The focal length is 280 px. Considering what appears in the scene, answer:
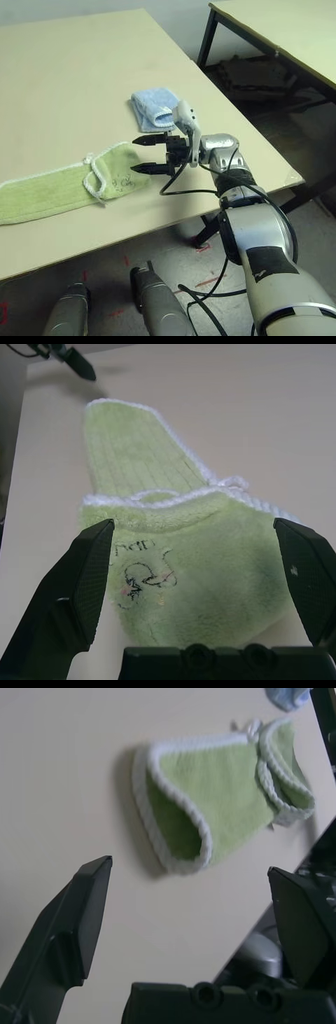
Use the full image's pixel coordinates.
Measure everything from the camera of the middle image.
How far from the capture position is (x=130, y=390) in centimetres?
41.0

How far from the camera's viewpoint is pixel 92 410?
35.6 centimetres

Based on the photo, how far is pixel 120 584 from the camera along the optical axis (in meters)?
0.176

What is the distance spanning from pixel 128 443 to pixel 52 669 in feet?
0.871

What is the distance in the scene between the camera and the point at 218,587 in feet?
0.557

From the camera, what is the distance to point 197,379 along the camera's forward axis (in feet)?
1.370

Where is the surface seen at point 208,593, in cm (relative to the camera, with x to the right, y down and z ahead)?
(2.5, 5.0, 16.8)

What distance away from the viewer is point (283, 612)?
0.165m

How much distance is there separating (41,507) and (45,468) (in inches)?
2.54

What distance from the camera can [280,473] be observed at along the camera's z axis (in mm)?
257

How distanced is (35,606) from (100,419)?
31.7 cm

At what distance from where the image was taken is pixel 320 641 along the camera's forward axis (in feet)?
0.281

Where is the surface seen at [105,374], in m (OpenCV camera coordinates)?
(-0.106, -0.232, 0.465)

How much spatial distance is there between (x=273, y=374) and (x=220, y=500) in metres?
0.291

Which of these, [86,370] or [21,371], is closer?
[86,370]

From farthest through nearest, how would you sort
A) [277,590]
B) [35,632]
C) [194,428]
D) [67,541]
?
[194,428]
[67,541]
[277,590]
[35,632]

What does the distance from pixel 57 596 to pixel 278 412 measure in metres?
0.330

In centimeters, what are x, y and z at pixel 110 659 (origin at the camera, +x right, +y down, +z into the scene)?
(-3.5, 9.0, 16.7)

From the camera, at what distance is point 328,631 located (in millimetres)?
83

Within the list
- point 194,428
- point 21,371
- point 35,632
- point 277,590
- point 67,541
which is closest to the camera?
point 35,632

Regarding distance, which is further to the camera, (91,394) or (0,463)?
(0,463)

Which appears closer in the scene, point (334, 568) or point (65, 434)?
point (334, 568)

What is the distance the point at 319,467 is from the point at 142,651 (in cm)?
25.3
